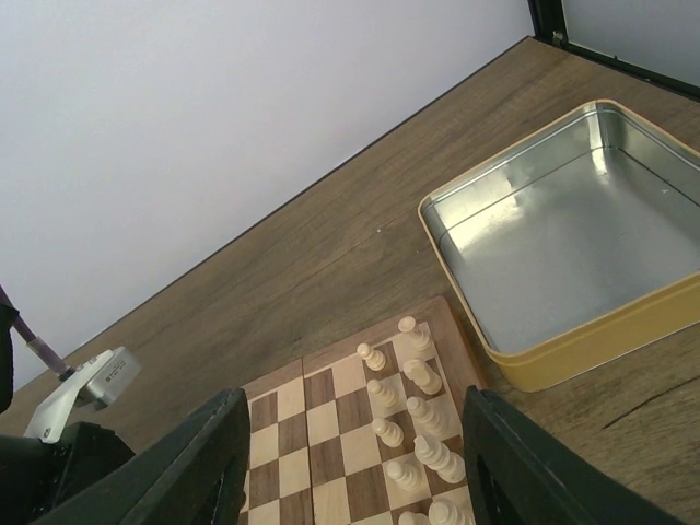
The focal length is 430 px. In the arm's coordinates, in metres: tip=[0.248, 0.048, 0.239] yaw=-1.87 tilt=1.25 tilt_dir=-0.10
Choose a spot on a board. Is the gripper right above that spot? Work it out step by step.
Board: at (319, 459)
Where the gripper would land: below the image
Offset right in the image: about -0.149 m
Offset up in the image: about 0.072 m
Image right, in the arm's axes = (cos(yaw), sin(yaw)) = (cos(-1.87), sin(-1.87)) = (-0.295, -0.956)
Image up, in the arm's axes = (-sin(yaw), cos(yaw)) = (0.956, -0.295)
Move = offset right * image right + offset up * image up = -0.149 * (-0.295, -0.956) + 0.072 * (0.956, -0.295) = (0.113, 0.121) m
New position = tip + move = (0.248, 0.048) + (0.113, 0.121) = (0.361, 0.169) m
Distance to move = sqrt(0.113^2 + 0.121^2) = 0.166 m
Lined up (within 0.02 m)? 0.166 >= 0.02, so no
